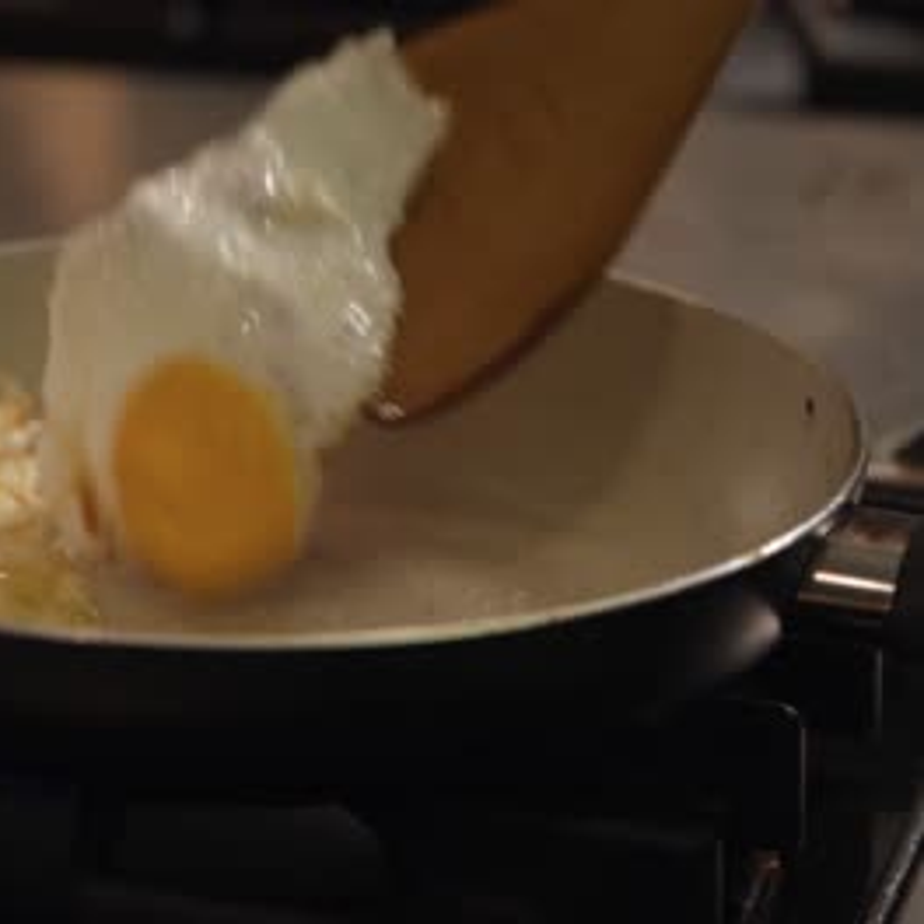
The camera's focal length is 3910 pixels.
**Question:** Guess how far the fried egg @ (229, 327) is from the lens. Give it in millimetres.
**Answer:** 784 millimetres

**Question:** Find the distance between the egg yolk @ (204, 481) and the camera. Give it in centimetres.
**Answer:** 78.2 centimetres

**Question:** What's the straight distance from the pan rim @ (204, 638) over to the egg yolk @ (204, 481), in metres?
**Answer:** 0.076 metres

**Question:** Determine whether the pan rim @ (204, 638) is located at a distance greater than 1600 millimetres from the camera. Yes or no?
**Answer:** no

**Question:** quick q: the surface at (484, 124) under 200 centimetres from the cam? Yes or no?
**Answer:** yes

